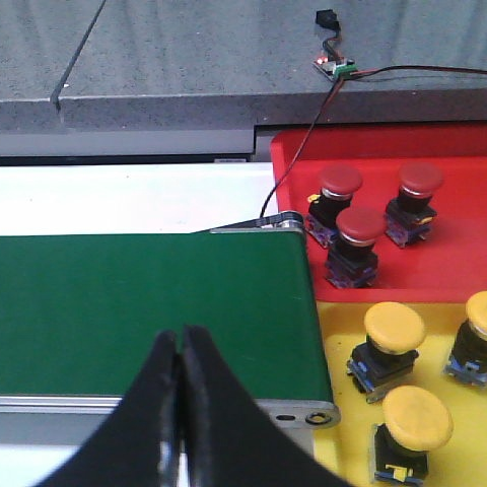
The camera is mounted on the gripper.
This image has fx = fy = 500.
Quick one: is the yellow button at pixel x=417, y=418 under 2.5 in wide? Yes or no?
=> yes
